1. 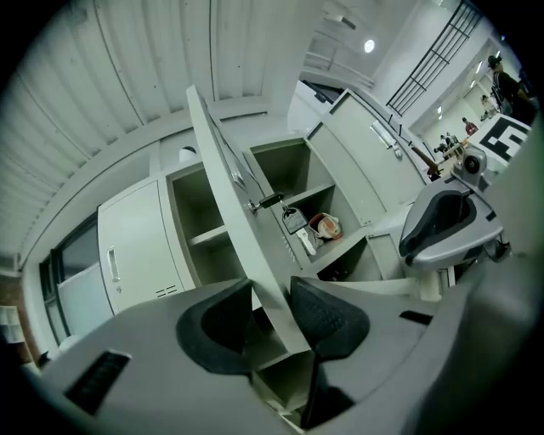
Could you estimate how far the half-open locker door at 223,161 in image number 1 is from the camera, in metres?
~0.114 m
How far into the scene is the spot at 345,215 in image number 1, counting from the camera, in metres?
~0.467 m
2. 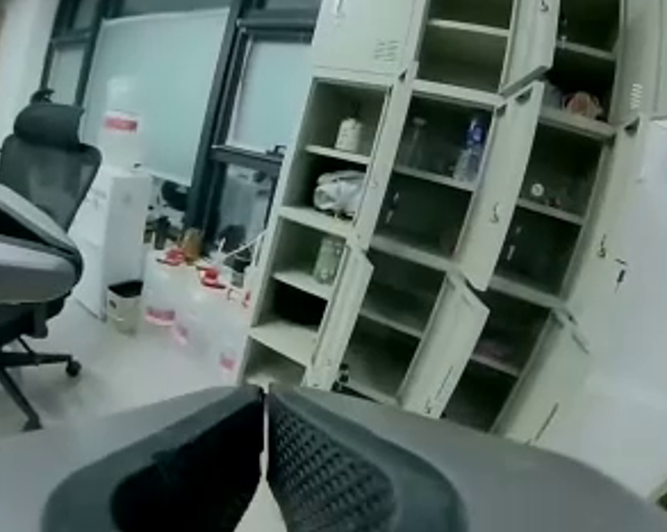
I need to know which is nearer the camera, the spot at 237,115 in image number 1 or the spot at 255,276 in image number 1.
the spot at 255,276 in image number 1
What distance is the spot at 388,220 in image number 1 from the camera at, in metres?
~0.304 m
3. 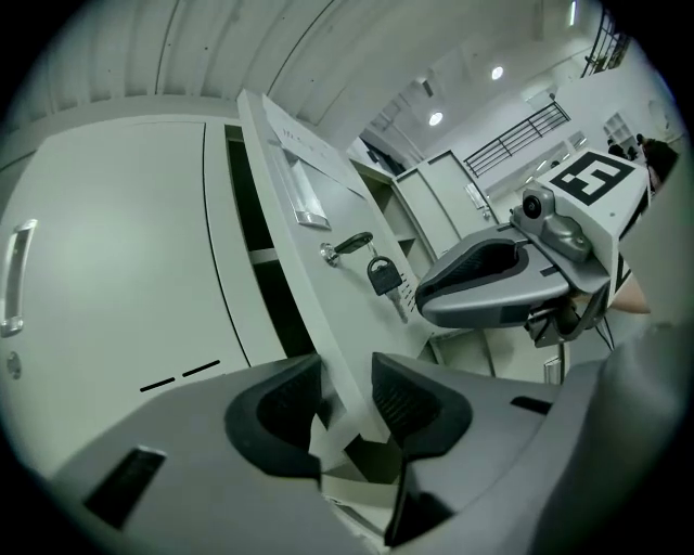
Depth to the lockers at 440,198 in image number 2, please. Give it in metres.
~1.299 m
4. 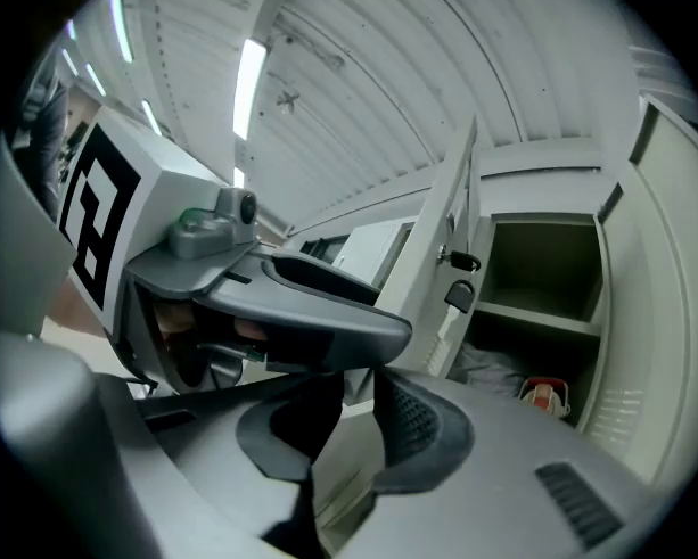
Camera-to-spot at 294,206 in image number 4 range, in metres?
~3.561 m
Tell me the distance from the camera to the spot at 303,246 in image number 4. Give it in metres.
~4.410 m
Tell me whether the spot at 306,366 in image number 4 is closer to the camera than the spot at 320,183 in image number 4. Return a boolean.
true
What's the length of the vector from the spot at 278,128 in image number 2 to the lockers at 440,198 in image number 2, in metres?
~1.081 m
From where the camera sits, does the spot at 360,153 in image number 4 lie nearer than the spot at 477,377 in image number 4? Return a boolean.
false
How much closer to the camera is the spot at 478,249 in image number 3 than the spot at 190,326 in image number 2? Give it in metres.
1.453 m
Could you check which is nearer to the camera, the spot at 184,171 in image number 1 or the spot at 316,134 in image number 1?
the spot at 184,171 in image number 1
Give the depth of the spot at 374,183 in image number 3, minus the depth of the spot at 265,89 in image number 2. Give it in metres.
-1.340 m
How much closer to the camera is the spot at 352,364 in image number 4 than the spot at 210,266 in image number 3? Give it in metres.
0.021 m
